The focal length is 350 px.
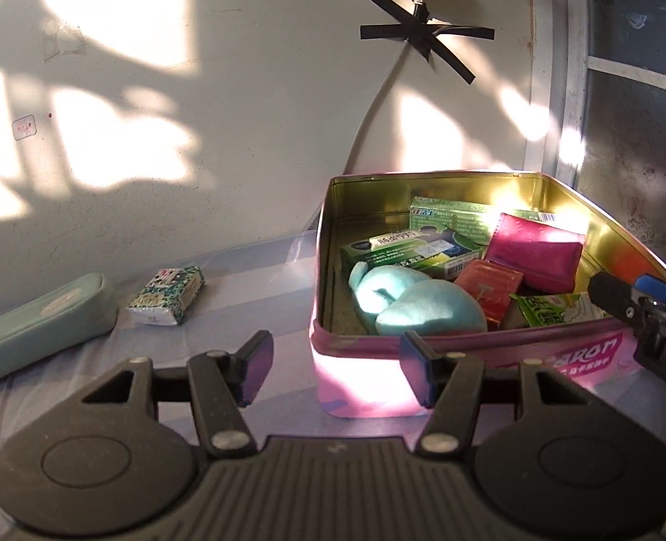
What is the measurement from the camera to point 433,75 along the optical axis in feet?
1.37

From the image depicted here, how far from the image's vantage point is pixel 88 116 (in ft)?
0.95

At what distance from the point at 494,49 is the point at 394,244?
0.38 metres

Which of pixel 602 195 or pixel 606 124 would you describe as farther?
pixel 602 195

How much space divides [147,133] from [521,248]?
1.344 ft

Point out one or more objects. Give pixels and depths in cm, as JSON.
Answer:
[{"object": "teal pencil case", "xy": [35, 326], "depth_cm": 24.0}, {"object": "green sachet", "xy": [557, 307], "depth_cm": 24.2}, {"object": "light blue plush toy", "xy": [419, 302], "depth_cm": 19.4}, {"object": "red box", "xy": [485, 288], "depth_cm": 28.0}, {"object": "pink tin", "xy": [438, 335], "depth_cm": 18.4}, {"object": "patterned tissue pack", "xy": [165, 298], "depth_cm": 30.1}]

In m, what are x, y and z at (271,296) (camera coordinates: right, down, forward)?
(-0.059, 0.025, 0.336)

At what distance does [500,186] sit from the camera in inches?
16.94

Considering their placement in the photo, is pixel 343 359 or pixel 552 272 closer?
pixel 343 359

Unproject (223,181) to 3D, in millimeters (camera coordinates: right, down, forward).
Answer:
(-129, -104, 392)

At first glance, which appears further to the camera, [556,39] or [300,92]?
[556,39]

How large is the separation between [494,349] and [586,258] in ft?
0.86

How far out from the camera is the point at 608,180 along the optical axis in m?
0.45

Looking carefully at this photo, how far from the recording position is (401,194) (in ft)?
1.46

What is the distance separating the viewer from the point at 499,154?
533 mm

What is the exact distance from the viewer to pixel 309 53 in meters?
0.35

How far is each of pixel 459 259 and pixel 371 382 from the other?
175mm

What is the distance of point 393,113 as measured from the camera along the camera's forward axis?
42.8cm
